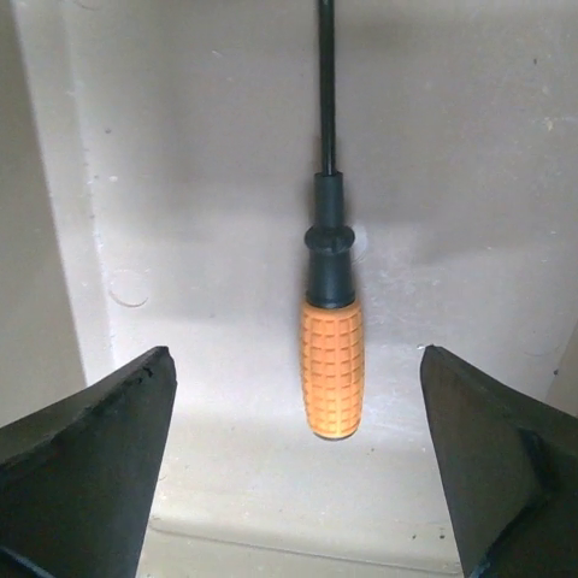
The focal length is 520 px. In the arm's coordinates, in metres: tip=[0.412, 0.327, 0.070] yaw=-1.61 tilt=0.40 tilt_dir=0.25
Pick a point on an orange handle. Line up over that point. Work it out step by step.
Orange handle: pixel (330, 325)
Where the gripper would land: (309, 311)
Offset right in the image ≈ 0.007 m
Offset up in the image ≈ -0.004 m
Image right, in the arm's axes = (cos(yaw), sin(yaw)) = (cos(-1.61), sin(-1.61)) = (-0.039, -0.999)
Image up, in the arm's axes = (-sin(yaw), cos(yaw)) = (0.999, -0.039)
Move = offset right · image right + offset up · image up = 0.007 · (-0.039, -0.999) + (-0.004) · (0.999, -0.039) = (-0.004, -0.007) m
Goal = tip + move = (0.412, 0.327) + (-0.004, -0.007) = (0.408, 0.320) m
Length of the move = √((-0.004)² + (-0.007)²) = 0.008 m
Lined up before the move (within 0.02 m)? 0.008 < 0.02, so yes
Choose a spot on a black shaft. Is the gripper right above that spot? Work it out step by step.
Black shaft: pixel (330, 51)
Where the gripper would land: (309, 311)
Offset right in the image ≈ 0.004 m
Offset up in the image ≈ 0.077 m
Image right, in the arm's axes = (cos(yaw), sin(yaw)) = (cos(-1.61), sin(-1.61)) = (-0.039, -0.999)
Image up, in the arm's axes = (-sin(yaw), cos(yaw)) = (0.999, -0.039)
Move = offset right · image right + offset up · image up = 0.004 · (-0.039, -0.999) + 0.077 · (0.999, -0.039) = (0.077, -0.007) m
Goal = tip + move = (0.412, 0.327) + (0.077, -0.007) = (0.489, 0.320) m
Length of the move = √(0.077² + (-0.007)²) = 0.077 m
Lined up (within 0.02 m)? 0.077 ≥ 0.02, so no
